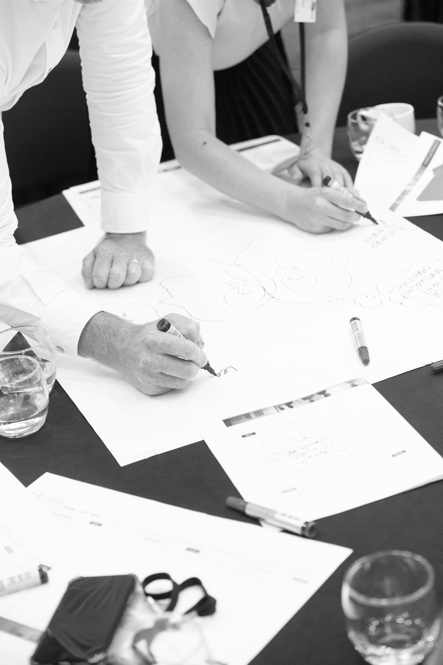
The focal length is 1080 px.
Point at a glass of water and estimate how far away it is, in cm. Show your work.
Position in the image: (360, 129)
Edge pixels: (354, 156), (365, 108)
Apparent size = sqrt((365 - 354)**2 + (156 - 108)**2) = 49 px
Actual size ~ 9.8 cm
Depth = focal length * actual size / apparent size = 1080 * 9.8 / 49 = 216.0 cm
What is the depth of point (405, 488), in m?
1.296
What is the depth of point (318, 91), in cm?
222.8
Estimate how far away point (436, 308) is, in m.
1.599
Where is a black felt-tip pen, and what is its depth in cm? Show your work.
Position in the image: (274, 517)
Edge pixels: (226, 500), (316, 533)
Apparent size = sqrt((316 - 226)**2 + (533 - 500)**2) = 96 px
Actual size ~ 11.2 cm
Depth = focal length * actual size / apparent size = 1080 * 11.2 / 96 = 126.0 cm
